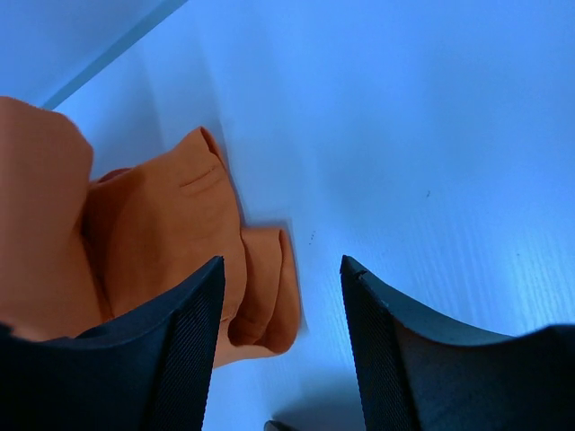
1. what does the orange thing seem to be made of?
it looks like it's made of soft fabric.
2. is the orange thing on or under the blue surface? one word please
on
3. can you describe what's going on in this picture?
a folded, rumpled piece of orange fabric lies on the left side of a plain blue surface. two black gripper fingers reach in from the bottom, and the right side of the surface is mostly empty.
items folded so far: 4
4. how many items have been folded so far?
4 items have been folded so far.
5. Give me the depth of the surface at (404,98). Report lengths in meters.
0.274m
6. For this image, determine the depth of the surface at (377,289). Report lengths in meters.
0.105m
